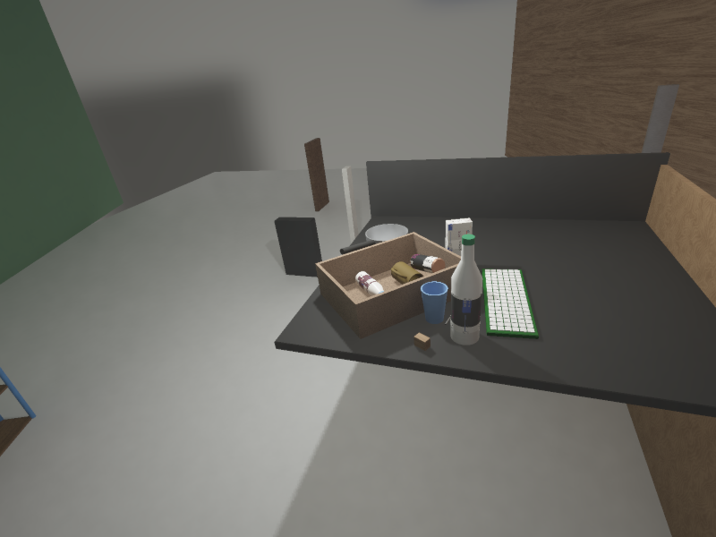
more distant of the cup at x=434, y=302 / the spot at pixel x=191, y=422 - The spot at pixel x=191, y=422.
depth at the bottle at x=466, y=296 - 3.1 ft.
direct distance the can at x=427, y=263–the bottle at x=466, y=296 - 0.9 ft.
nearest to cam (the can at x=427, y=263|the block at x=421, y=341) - The block.
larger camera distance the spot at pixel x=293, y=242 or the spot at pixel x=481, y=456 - The spot at pixel x=293, y=242.
